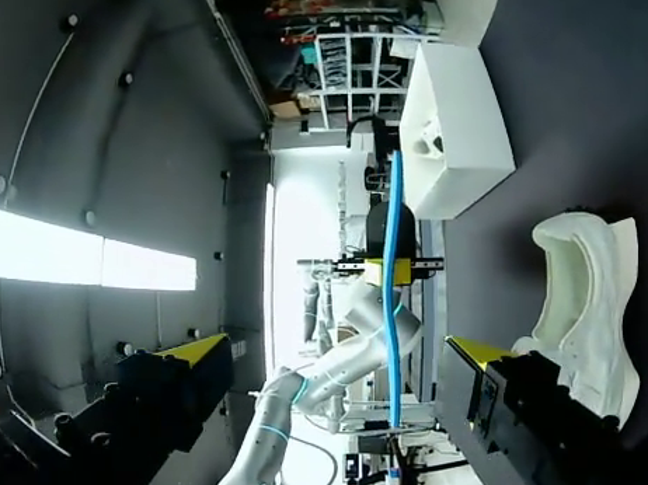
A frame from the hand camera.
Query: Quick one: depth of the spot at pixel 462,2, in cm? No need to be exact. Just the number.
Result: 176
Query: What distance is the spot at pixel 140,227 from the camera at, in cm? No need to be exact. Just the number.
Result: 293
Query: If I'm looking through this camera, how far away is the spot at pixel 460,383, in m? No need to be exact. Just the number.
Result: 0.09
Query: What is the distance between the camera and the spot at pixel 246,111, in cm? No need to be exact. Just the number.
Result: 431
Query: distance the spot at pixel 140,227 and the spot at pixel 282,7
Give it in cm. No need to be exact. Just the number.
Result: 298
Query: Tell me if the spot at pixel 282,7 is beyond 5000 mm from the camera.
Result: No
